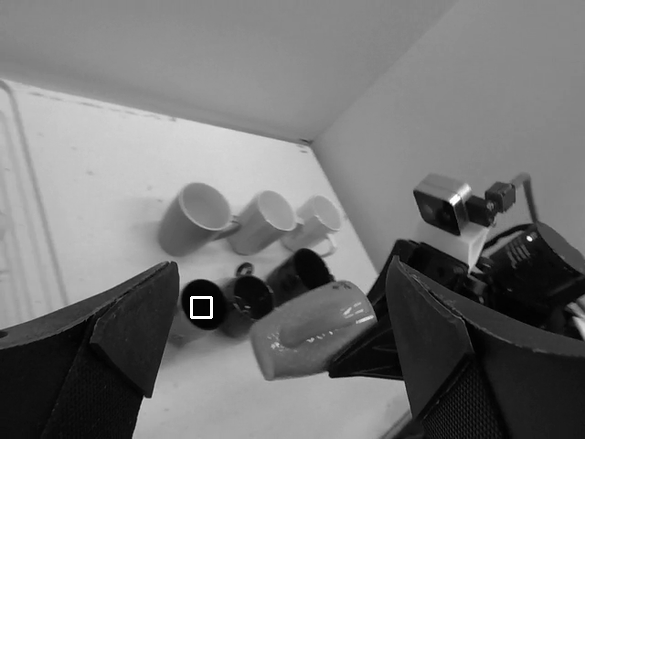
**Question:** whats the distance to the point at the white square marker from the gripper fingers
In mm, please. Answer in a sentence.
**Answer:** The point at the white square marker lies roughly 355 millimeters from the fingertips.

